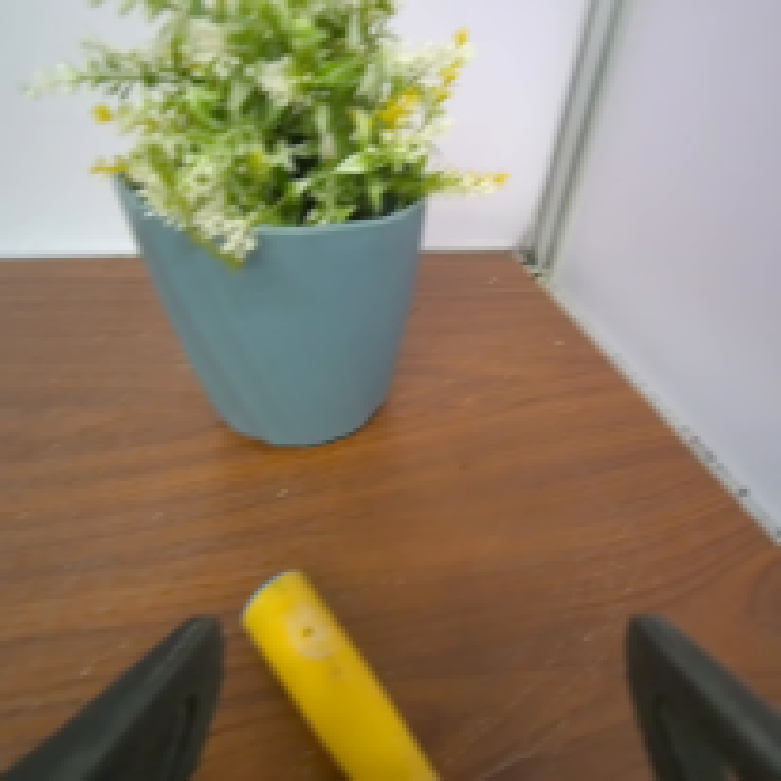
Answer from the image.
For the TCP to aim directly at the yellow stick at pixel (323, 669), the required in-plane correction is 0.027 m to the left and 0.053 m down.
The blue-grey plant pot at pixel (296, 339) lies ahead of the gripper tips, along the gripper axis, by 0.116 m.
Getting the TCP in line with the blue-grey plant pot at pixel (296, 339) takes 0.048 m to the left and 0.023 m up.
